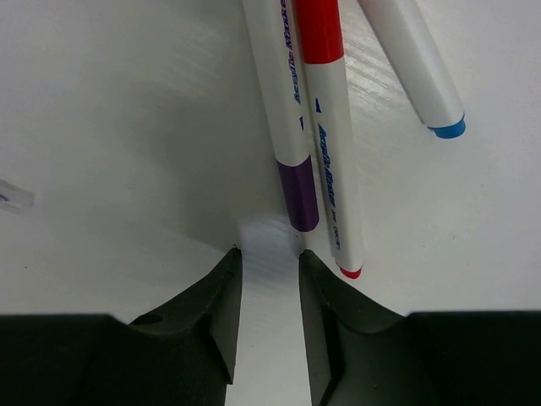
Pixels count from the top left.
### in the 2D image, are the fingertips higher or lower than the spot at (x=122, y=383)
higher

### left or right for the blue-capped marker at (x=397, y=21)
right

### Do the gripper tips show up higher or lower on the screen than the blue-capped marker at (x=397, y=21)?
lower

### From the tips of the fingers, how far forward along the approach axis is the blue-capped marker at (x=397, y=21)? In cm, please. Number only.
2.6

